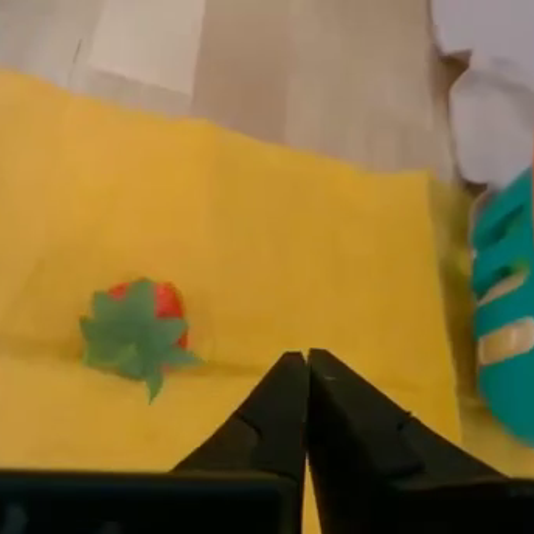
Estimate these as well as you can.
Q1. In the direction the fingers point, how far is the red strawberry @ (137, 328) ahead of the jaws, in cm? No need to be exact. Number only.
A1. 6

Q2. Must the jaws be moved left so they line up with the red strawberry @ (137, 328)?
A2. Yes.

